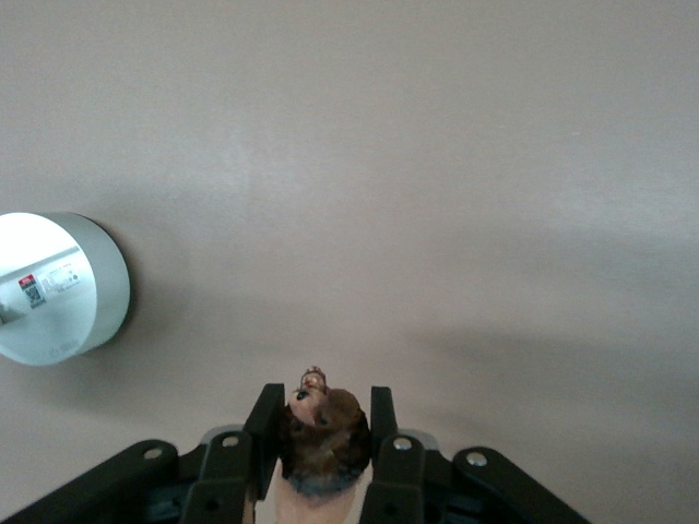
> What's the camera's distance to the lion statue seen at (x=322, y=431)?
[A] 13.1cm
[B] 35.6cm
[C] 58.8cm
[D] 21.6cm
[A] 13.1cm
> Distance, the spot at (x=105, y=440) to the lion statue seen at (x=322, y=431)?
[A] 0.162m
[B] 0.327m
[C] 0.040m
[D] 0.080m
[B] 0.327m
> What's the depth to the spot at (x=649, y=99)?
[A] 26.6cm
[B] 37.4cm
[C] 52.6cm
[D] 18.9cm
[A] 26.6cm
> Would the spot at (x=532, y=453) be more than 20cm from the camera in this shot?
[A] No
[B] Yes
[B] Yes
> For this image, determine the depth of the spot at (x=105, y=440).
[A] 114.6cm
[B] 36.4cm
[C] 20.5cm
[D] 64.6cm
[B] 36.4cm
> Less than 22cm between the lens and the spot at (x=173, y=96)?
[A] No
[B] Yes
[A] No
